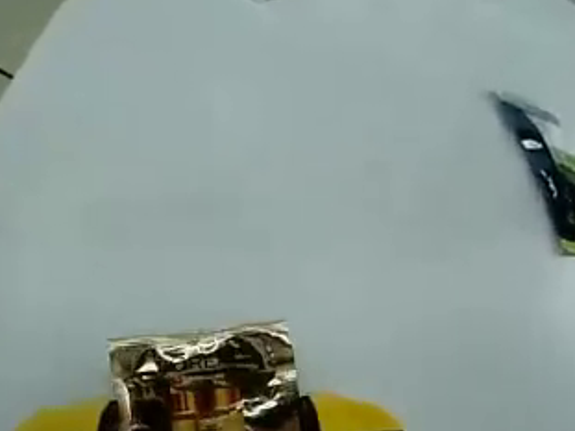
Q: How much is the distance from the spot at (407, 406) to the crinkled gold foil sachet seen at (207, 394)?
A: about 8.8 cm
Q: How much is the distance from the long white table seen at (296, 160) to the spot at (73, 84)?
A: about 14.5 cm
Q: How much is the distance from the spot at (108, 87) to the spot at (318, 245)?
A: about 15.3 cm
Q: How much is the distance from the spot at (145, 209) to the spot at (492, 147)?
A: about 23.7 cm
Q: the depth at the long white table seen at (296, 160)?
A: about 20.3 cm
Q: how far away is the spot at (407, 378) from the camera in this shot
A: about 15.2 cm
Q: For this image, is the camera closer to the spot at (73, 84) or not, when compared with the crinkled gold foil sachet seen at (207, 394)?
A: no
